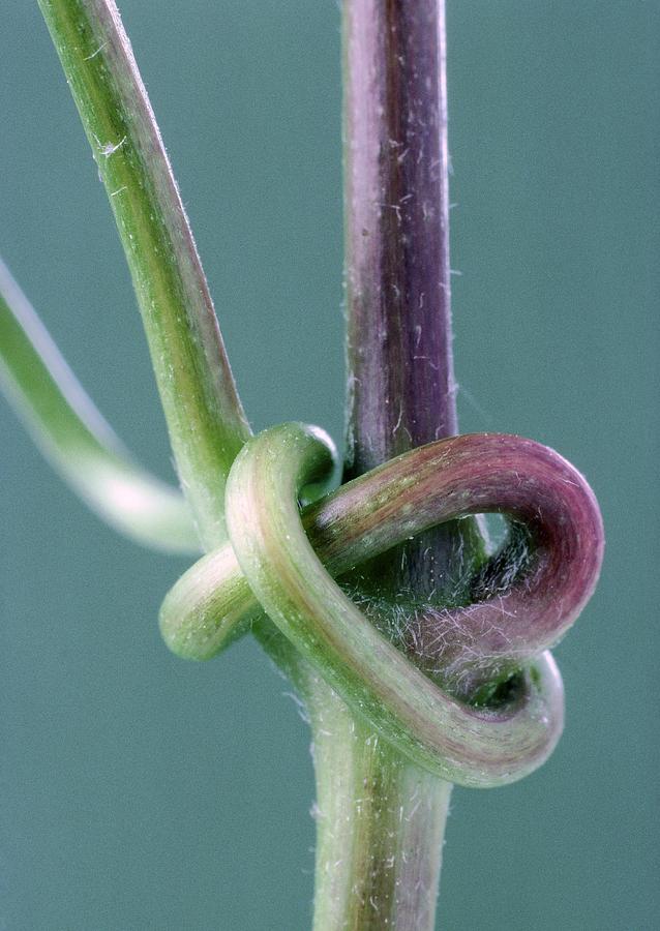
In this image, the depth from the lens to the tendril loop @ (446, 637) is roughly 51 millimeters.
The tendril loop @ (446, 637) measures 11 millimeters across.
